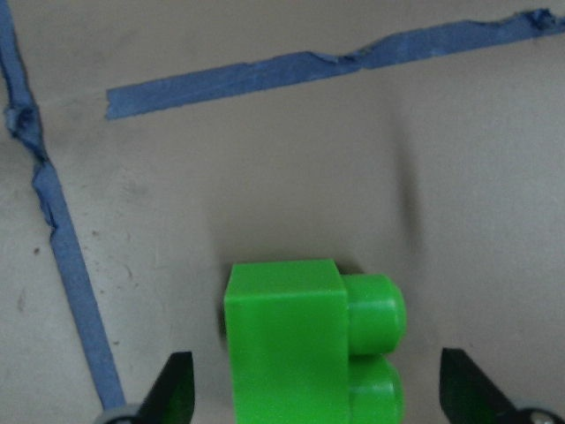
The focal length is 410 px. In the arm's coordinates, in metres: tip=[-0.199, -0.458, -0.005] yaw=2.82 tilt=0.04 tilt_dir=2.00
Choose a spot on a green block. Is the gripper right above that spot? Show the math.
Green block: pixel (300, 345)
Where the gripper would land: (314, 359)
Error right in the image ~ -0.008 m
Error up in the image ~ 0.020 m
Image right, in the arm's axes = (cos(yaw), sin(yaw)) = (cos(2.82), sin(2.82)) = (-0.949, 0.316)
Image up, in the arm's axes = (-sin(yaw), cos(yaw)) = (-0.316, -0.949)
Move = error right * image right + error up * image up = -0.008 * (-0.949, 0.316) + 0.020 * (-0.316, -0.949) = (0.001, -0.022) m
Target = tip + move = (-0.199, -0.458) + (0.001, -0.022) = (-0.198, -0.480) m
Length of the move = sqrt(0.001**2 + (-0.022)**2) = 0.022 m
Lined up (within 0.02 m)? 0.022 >= 0.02, so no
